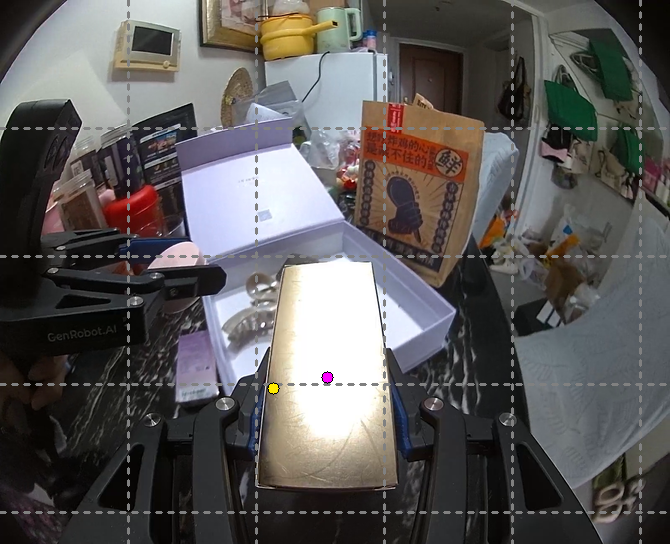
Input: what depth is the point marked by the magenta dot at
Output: The camera depth at the point marked by the magenta dot is 3.5 inches.
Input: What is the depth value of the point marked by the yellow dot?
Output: The z-distance from the camera to the point marked by the yellow dot is 3.4 inches.
